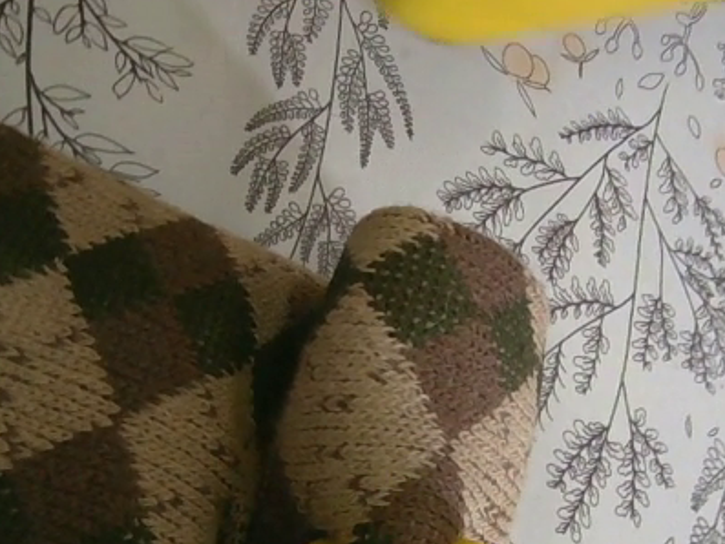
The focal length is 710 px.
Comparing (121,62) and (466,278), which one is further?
(121,62)

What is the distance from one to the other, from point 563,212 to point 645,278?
26 millimetres

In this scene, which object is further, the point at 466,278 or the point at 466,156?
the point at 466,156

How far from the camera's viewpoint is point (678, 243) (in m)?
0.175

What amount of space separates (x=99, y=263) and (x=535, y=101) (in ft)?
0.358

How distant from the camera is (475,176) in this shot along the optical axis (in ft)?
0.502

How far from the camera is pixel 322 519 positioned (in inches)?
3.28

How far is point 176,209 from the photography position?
11.1 centimetres

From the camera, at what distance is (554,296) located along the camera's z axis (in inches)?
5.99

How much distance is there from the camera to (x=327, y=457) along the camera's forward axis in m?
0.085

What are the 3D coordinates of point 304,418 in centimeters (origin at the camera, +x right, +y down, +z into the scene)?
(-0.7, 1.9, 9.0)

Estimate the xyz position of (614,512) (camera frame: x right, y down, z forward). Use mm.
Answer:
(52, 49, 142)

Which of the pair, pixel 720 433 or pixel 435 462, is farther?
pixel 720 433

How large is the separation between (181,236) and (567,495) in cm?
8.9

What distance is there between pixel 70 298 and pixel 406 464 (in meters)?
0.051

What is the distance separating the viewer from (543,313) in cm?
10.6

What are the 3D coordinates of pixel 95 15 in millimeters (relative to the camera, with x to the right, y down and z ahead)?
(-46, -44, 127)

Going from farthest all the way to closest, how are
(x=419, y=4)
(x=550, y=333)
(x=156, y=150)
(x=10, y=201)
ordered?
(x=550, y=333)
(x=156, y=150)
(x=10, y=201)
(x=419, y=4)

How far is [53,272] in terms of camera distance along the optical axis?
0.320ft

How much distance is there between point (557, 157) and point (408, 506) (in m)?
0.108

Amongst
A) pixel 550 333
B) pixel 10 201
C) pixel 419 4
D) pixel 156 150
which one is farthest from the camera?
pixel 550 333

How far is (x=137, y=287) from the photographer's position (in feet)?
0.330
